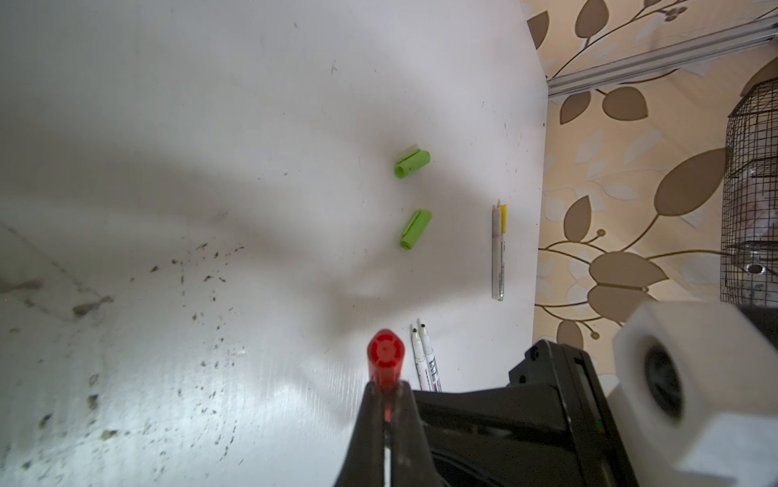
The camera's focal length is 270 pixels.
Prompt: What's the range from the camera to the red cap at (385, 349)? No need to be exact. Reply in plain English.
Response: From where the picture was taken, the red cap at (385, 349) is about 0.09 m away.

